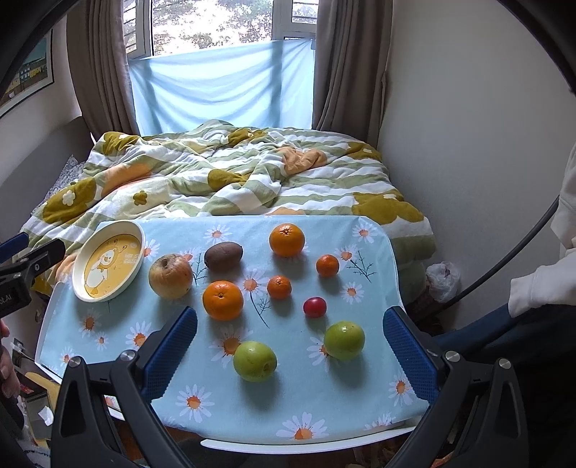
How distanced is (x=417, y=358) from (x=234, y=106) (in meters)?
1.645

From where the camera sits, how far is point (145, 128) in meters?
1.260

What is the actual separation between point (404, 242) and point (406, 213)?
3.59 inches

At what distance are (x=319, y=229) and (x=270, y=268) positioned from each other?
0.434 feet

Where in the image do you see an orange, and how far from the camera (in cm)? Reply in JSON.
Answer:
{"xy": [223, 300], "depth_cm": 28.1}

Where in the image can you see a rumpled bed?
(230,172)

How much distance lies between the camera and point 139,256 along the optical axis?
1.075 feet

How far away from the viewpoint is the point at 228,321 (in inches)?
12.03

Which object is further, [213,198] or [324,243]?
[213,198]

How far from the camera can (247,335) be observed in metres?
0.293

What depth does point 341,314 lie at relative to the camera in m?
0.319

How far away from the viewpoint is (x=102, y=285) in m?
0.312

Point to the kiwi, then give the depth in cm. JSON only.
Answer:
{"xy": [223, 255], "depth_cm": 34.2}

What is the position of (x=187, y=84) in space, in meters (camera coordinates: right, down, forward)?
(-0.696, -1.121, 1.107)

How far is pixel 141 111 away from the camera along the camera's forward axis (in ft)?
3.737

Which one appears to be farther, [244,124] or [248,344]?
[244,124]

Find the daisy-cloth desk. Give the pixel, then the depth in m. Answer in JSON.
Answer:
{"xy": [288, 403], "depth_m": 0.232}

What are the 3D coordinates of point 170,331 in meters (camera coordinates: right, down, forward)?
(-0.052, 0.038, 0.084)

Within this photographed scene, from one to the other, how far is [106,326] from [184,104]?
1.549 metres

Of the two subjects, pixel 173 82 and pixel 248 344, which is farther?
pixel 173 82

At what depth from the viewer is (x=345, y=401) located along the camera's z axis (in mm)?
232
